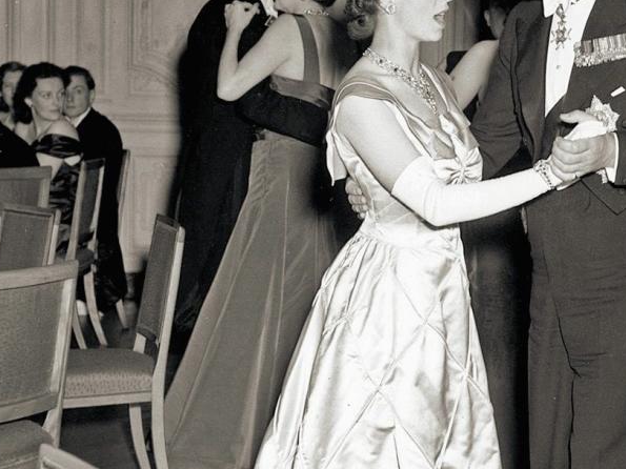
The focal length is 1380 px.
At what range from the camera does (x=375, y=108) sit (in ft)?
8.71

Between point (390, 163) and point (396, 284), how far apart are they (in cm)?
25

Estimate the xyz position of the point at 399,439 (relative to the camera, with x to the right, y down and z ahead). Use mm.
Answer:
(165, 391, 2620)

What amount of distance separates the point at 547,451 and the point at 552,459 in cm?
2

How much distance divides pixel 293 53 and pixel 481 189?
72.9 inches

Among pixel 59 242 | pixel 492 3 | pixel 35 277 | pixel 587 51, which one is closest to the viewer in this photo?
pixel 587 51

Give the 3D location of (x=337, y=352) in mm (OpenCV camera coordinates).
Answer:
(47, 230, 2674)

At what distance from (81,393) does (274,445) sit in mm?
1556

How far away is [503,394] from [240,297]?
0.92 metres

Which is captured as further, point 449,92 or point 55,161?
point 55,161

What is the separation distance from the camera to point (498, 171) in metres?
2.91

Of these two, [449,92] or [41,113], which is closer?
[449,92]

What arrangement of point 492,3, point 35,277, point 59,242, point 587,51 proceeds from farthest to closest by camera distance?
point 59,242 → point 492,3 → point 35,277 → point 587,51

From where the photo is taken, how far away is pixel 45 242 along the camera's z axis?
4.36 m

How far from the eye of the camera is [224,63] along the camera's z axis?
14.0 ft

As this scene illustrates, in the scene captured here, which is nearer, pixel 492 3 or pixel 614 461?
pixel 614 461

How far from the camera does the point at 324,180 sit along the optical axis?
439cm

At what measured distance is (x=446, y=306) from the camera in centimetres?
270

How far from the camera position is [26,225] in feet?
14.9

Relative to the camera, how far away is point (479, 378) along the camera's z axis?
2725mm

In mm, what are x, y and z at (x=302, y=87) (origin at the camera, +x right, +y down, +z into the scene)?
(-31, -447, 4206)

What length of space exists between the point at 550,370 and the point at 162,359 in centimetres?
185

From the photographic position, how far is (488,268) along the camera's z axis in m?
4.17
